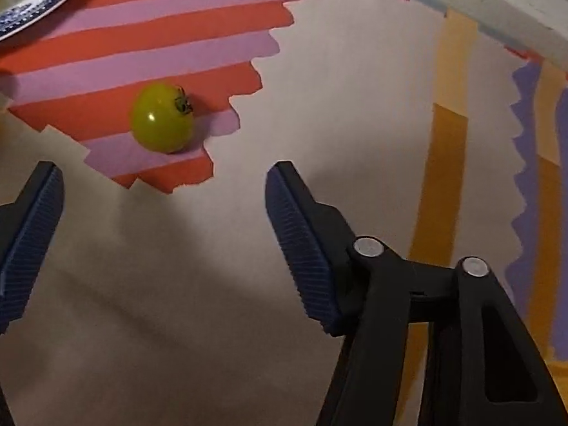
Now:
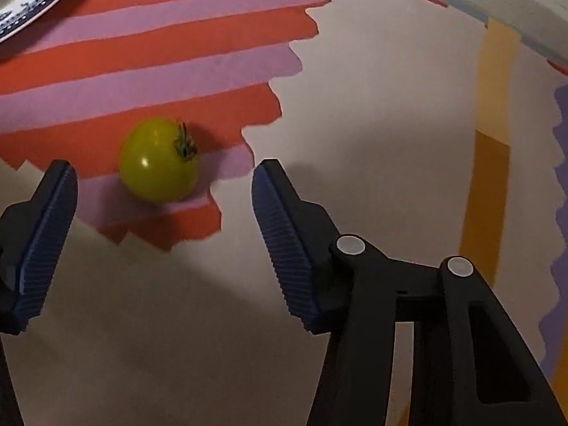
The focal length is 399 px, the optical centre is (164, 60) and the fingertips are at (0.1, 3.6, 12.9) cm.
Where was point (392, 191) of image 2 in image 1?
[358, 151]
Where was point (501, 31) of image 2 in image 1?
[459, 21]
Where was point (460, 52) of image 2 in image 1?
[420, 38]
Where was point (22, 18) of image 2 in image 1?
[41, 8]
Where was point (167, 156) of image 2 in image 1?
[169, 111]
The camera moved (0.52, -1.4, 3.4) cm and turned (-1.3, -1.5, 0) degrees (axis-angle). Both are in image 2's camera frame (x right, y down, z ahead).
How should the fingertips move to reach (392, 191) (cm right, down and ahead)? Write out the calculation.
Same point in image 1: (358, 151)
Lens distortion: too large to triangulate
Depth ≈ 13.5 cm
Right of the camera ≈ 9.2 cm
Down from the camera ≈ 5.2 cm
From the fingertips = (right, down, depth) - fingertips = (9.2, 5.2, 13.5) - (0.1, 3.6, 12.9) = (9.1, 1.6, 0.6) cm
Between the fingers? no
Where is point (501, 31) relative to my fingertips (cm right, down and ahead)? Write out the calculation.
Same point in image 1: (459, 21)
Lens distortion: too large to triangulate
Depth ≈ 16.9 cm
Right of the camera ≈ 19.5 cm
Down from the camera ≈ -1.7 cm
From the fingertips = (right, down, depth) - fingertips = (19.5, -1.7, 16.9) - (0.1, 3.6, 12.9) = (19.4, -5.3, 4.0) cm
Between the fingers? no
